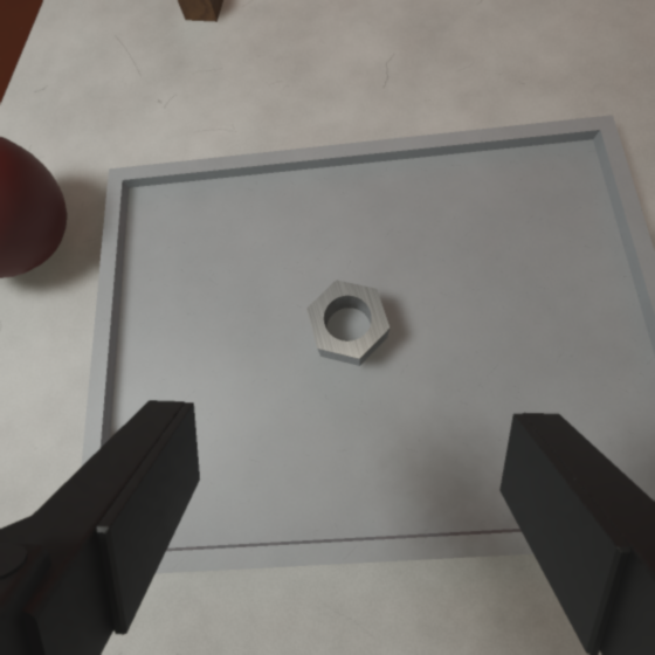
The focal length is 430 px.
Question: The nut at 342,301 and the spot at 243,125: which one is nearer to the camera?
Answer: nut at 342,301

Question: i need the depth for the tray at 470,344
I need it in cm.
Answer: 19.5

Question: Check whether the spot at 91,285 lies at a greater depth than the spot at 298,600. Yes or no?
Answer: yes

